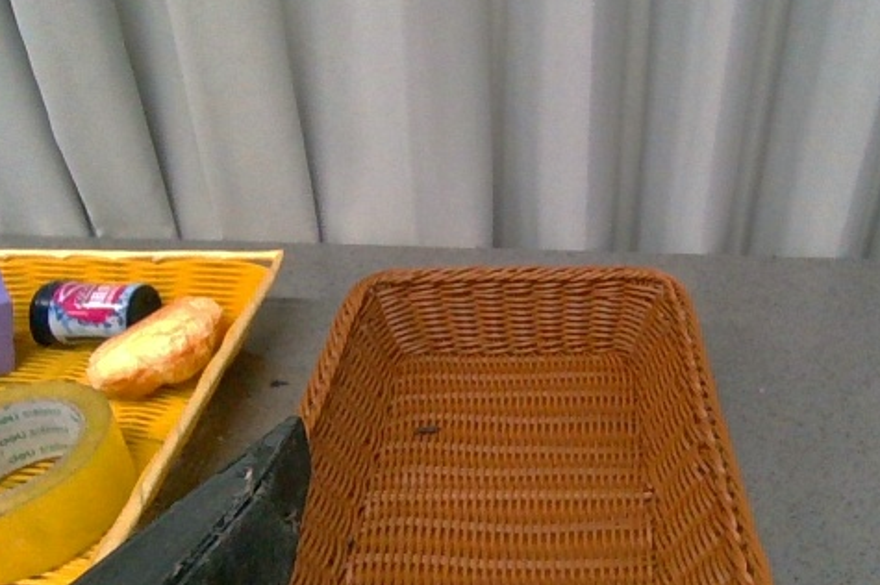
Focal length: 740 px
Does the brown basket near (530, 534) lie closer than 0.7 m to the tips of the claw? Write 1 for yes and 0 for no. 1
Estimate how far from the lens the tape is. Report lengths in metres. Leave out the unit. 0.368
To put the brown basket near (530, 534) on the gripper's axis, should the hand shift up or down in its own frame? down
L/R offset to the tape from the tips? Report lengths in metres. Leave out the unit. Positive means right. -0.272
